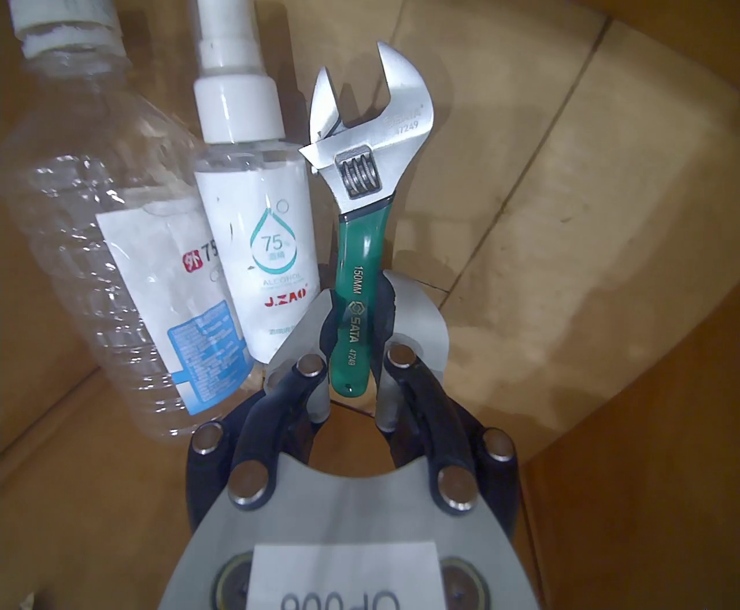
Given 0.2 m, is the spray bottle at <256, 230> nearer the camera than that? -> yes
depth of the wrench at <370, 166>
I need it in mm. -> 96
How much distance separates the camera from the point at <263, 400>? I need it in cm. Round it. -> 8
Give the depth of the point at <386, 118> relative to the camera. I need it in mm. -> 90
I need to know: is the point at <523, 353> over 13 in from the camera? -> no
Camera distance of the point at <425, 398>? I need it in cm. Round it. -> 7
